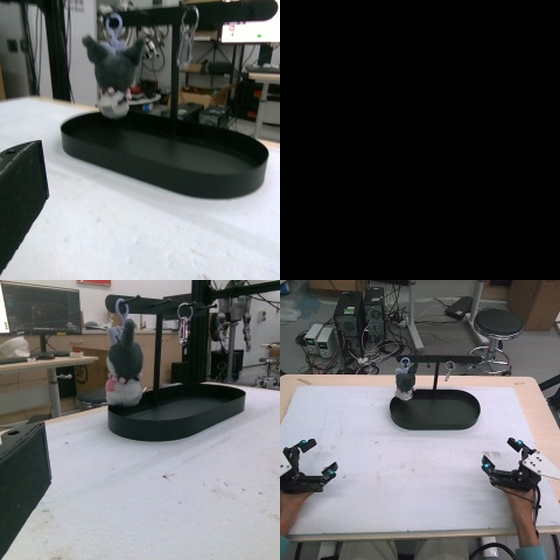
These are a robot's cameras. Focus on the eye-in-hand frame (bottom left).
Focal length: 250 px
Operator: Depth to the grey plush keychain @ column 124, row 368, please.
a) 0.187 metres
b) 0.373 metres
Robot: b
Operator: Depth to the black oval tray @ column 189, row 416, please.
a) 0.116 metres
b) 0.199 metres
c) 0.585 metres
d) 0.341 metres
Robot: d
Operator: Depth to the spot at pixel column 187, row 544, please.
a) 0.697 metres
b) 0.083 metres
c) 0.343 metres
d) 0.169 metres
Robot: d
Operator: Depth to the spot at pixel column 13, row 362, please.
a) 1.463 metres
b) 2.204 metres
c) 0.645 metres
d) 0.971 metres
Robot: a
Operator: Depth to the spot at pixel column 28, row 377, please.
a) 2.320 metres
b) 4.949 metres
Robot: a
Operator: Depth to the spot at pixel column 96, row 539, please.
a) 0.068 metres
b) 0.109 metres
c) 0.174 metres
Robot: c
